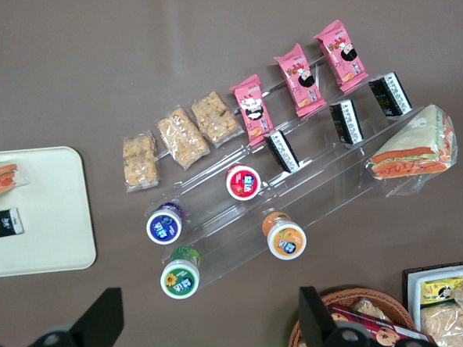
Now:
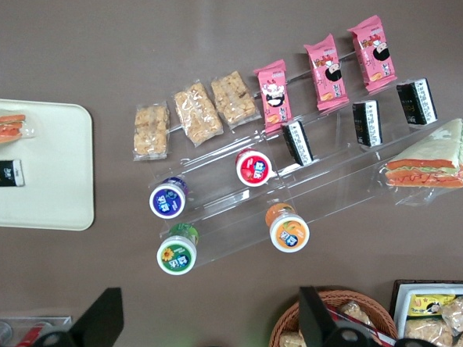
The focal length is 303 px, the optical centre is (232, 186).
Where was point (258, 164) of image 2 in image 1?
[246, 178]
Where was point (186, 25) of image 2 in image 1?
[159, 55]
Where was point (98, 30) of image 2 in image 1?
[76, 73]
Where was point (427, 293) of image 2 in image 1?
[436, 279]
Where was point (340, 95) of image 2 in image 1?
[316, 99]
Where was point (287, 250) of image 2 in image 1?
[287, 257]
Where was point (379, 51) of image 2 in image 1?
[346, 52]
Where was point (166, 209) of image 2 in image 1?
[164, 234]
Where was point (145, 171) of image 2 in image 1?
[139, 200]
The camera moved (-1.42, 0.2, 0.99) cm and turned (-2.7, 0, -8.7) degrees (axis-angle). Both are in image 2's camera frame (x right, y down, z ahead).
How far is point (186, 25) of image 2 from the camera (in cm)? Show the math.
In image 1: (159, 55)
Lens distortion: small
With the camera's turn undone = (159, 55) rotated by (2.7, 0, 8.7) degrees = (180, 28)
Parallax in x = 180 - 186 = -6 px, too small to triangulate
Depth by eye: about 58.2 cm
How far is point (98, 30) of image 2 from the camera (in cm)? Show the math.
In image 1: (76, 73)
Lens distortion: small
With the camera's turn undone = (76, 73) rotated by (2.7, 0, 8.7) degrees = (93, 34)
Parallax in x = 93 - 98 = -5 px, too small to triangulate
Depth by eye: about 57.9 cm
